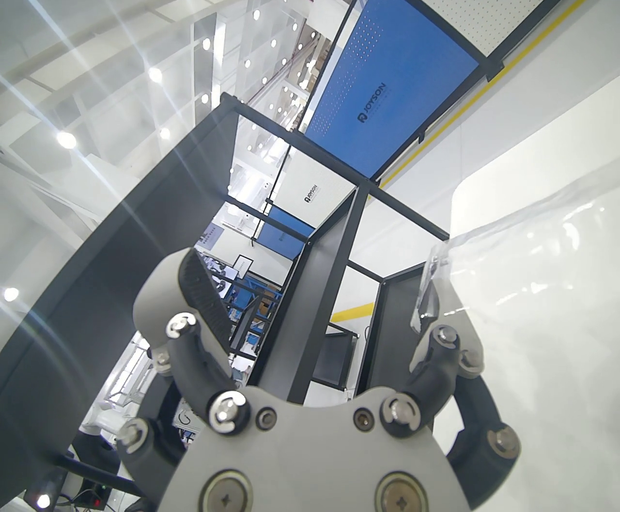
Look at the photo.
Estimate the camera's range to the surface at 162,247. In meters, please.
0.467m

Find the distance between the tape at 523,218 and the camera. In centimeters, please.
25.4cm

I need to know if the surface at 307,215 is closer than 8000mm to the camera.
Yes

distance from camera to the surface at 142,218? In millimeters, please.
357mm

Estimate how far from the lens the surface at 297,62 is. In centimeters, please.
473.7cm

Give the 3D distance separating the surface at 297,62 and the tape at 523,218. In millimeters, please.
6076mm

